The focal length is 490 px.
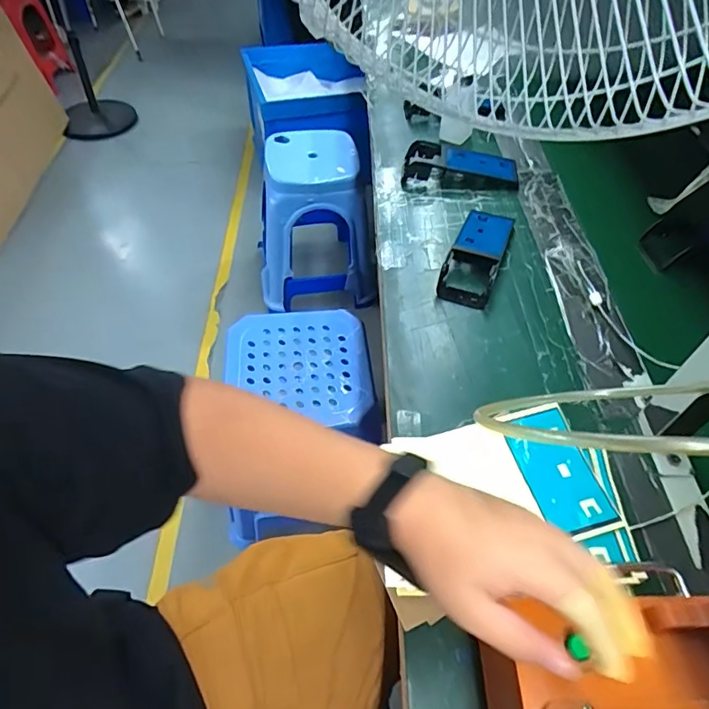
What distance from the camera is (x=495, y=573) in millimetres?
282

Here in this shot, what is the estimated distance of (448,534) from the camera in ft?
0.971

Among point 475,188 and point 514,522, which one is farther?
point 475,188

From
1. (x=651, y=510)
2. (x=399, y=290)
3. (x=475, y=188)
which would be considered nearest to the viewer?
(x=651, y=510)

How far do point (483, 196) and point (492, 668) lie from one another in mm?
710

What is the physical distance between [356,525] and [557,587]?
0.414ft

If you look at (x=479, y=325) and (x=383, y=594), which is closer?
(x=383, y=594)

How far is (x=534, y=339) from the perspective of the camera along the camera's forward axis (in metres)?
0.669

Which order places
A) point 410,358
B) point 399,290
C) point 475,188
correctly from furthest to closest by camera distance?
1. point 475,188
2. point 399,290
3. point 410,358

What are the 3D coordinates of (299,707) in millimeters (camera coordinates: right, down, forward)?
(-54, 342, 478)

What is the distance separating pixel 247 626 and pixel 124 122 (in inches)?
88.69

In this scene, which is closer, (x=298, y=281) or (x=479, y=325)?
(x=479, y=325)

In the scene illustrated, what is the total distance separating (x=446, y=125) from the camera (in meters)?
0.969

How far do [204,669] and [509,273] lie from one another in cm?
63.1

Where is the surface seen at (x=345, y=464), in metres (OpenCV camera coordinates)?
(-0.006, 0.079, 0.353)

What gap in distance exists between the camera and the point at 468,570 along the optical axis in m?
0.287

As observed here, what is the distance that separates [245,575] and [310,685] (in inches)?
4.95

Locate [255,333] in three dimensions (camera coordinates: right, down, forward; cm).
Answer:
(-19.6, -4.1, 97.6)

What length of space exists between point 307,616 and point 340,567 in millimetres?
62

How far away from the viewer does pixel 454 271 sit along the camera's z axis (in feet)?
2.485

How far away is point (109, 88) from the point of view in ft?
6.807

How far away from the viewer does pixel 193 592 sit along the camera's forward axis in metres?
0.528

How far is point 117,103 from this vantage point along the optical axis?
2.096m
